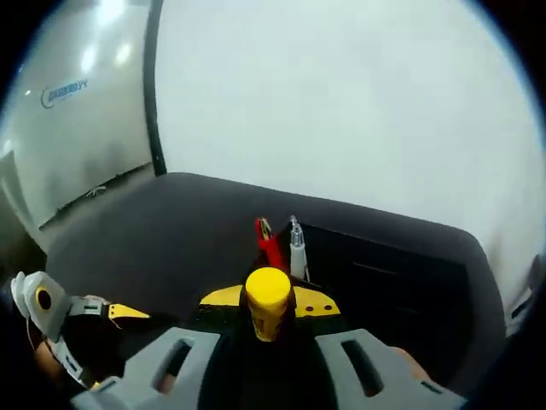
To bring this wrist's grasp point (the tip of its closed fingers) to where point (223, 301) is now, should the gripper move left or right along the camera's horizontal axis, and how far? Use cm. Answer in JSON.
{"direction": "left", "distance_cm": 3.6}

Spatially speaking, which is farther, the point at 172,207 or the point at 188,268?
the point at 172,207

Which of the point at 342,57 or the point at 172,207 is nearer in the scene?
the point at 342,57

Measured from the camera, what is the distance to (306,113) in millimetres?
398

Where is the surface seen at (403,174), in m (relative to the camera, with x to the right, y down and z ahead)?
(0.318, -0.071, 0.343)

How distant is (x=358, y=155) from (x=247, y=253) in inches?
12.99

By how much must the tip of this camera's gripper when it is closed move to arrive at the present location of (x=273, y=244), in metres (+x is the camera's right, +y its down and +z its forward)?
(-0.009, -0.023, 0.018)

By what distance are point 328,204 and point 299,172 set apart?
0.118 m

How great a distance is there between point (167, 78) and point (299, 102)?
59.8cm

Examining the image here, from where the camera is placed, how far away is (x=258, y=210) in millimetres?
432

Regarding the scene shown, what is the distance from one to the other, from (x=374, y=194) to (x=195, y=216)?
448 mm

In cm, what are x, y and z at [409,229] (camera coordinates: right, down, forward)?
(31.7, 5.7, 32.1)

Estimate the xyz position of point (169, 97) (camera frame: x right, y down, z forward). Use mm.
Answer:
(-428, -450, 580)

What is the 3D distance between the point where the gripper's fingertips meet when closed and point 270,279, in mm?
24

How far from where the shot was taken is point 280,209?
43.2cm

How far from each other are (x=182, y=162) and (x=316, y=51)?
660mm

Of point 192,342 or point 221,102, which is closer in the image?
point 192,342

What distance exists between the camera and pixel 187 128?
607 mm

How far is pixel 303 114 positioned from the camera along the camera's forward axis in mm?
404

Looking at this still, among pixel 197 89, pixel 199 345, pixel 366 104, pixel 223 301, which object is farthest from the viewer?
pixel 197 89

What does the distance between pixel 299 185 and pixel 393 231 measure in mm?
280

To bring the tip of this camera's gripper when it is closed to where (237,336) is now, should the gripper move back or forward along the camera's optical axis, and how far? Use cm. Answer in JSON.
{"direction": "back", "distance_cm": 6.8}

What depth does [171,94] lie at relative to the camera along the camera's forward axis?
567 millimetres

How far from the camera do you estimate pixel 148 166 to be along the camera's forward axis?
0.747 meters

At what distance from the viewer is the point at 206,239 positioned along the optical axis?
33.7 cm

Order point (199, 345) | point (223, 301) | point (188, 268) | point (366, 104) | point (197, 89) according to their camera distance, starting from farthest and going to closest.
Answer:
point (197, 89) > point (366, 104) > point (188, 268) > point (223, 301) > point (199, 345)

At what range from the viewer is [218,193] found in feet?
1.724
